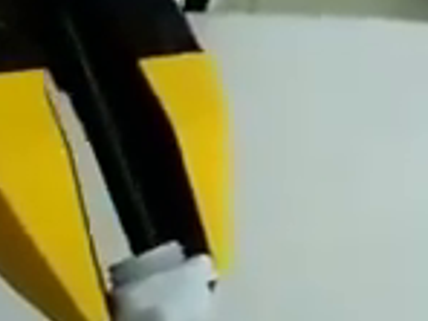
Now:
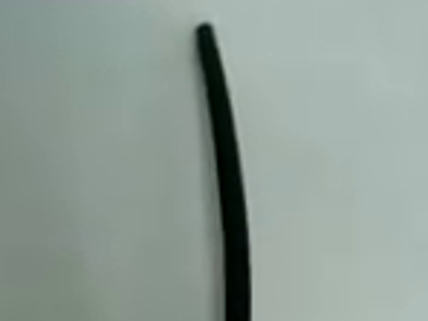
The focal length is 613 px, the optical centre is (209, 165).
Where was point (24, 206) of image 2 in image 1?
hidden
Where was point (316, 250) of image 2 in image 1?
[223, 308]
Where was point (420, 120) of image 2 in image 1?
[265, 256]
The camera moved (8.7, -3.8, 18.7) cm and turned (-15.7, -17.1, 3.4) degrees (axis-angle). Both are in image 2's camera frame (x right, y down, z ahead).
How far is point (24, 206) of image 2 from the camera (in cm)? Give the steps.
Same point in image 1: hidden, so can't triangulate
Depth ≈ 16.2 cm
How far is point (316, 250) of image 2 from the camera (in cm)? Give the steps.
Same point in image 1: (223, 308)
Lens distortion: small
Without the rotation = (223, 308) rotated by (15.7, 17.1, -3.4) degrees = (415, 133)
Disparity in y = 133 - 250 = -117 px
Pixels from centre = 133 - 165 = -32 px
Depth = (focal length · move down - pixels from centre · move ahead) / disparity = (613 · (-3.8) - (-32) · 18.7) / (-117) = (-2329.4 - (-598.4)) / (-117) = -1731 / (-117) = 14.8 cm
